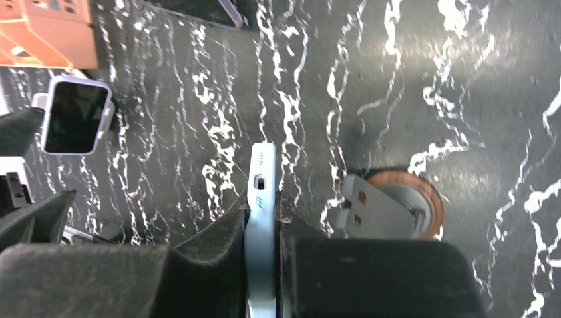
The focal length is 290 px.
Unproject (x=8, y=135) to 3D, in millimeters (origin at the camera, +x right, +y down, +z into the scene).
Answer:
(-264, -23, 278)

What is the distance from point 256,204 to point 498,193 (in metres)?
0.28

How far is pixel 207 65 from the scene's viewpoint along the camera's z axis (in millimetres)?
390

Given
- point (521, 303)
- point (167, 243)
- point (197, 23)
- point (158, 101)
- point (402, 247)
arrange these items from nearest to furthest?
point (402, 247) → point (521, 303) → point (197, 23) → point (158, 101) → point (167, 243)

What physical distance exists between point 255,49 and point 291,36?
5.0cm

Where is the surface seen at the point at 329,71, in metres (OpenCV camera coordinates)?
(0.055, -0.097, 0.321)

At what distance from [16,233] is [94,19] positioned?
37.1 cm

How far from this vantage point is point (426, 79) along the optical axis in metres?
0.28

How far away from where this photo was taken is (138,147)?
0.49 meters

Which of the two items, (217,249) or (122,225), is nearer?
(217,249)

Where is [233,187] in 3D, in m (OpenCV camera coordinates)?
(-0.069, 0.042, 0.425)

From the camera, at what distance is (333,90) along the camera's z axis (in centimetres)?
32.5

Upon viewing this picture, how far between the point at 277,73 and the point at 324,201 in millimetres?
168

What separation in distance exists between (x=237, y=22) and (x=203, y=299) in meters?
0.32

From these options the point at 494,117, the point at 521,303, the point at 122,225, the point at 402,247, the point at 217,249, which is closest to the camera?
the point at 402,247

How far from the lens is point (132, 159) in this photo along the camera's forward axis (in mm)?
507

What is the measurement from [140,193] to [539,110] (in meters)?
0.56

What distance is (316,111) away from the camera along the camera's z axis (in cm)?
34.0

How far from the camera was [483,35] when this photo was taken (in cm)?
25.5

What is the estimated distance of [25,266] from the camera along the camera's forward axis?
0.106 feet

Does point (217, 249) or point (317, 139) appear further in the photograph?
point (317, 139)

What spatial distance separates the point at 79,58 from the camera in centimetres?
45.7

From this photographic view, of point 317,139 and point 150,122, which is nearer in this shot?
point 317,139
